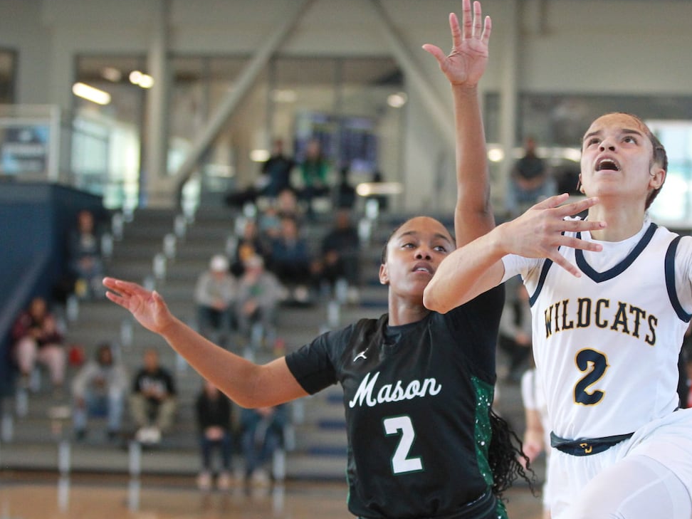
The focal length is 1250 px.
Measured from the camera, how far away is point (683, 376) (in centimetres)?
404

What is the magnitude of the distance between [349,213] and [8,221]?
516 cm

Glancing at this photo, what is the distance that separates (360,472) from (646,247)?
109 centimetres

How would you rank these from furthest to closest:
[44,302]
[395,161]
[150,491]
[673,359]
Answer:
1. [395,161]
2. [44,302]
3. [150,491]
4. [673,359]

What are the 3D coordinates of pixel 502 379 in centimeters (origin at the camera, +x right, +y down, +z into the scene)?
(209, 161, 1656)

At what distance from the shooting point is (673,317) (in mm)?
3546

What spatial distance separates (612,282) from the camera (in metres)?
3.57

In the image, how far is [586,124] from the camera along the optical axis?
22.0m

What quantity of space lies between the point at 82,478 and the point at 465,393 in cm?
1296

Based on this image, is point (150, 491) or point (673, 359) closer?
point (673, 359)

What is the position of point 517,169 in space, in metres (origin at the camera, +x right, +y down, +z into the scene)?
(2.68, -1.41, 19.43)

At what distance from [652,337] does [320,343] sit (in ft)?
3.79

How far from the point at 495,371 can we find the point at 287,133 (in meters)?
20.1

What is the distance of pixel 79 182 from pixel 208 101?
4.59 m

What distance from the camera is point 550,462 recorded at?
537 cm

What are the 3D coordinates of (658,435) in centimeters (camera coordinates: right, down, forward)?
(88, 50, 346)

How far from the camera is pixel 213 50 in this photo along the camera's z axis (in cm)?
2371

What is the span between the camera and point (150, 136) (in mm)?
23680

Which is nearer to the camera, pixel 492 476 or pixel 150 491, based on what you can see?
pixel 492 476

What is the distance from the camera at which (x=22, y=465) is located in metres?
16.6

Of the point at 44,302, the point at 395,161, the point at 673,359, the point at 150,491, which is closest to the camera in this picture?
the point at 673,359

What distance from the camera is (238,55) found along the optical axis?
2368 cm

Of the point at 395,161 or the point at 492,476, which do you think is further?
the point at 395,161
